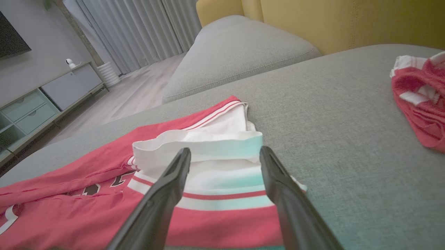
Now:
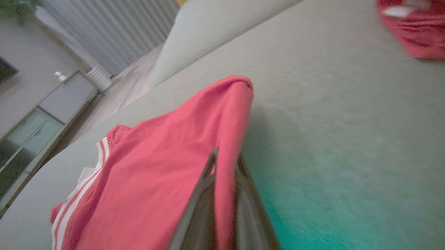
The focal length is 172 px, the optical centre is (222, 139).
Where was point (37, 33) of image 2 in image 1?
[59, 19]
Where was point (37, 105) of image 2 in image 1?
[39, 87]
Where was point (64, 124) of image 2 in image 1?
[61, 111]
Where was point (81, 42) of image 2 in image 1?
[100, 36]
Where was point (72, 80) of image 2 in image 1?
[81, 70]
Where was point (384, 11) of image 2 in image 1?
[399, 94]
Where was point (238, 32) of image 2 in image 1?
[255, 68]
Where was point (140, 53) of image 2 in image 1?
[154, 60]
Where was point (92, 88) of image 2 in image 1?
[98, 81]
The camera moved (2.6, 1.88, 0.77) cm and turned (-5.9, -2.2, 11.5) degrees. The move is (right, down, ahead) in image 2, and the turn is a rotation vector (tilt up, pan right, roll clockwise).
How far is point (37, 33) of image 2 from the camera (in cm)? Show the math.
Match in image 1: (59, 19)
Lens distortion: too large to triangulate
Estimated depth ≈ 231.5 cm
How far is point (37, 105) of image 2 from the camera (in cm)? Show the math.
Match in image 1: (39, 87)
Lens distortion: too large to triangulate
Estimated depth ≈ 174.2 cm
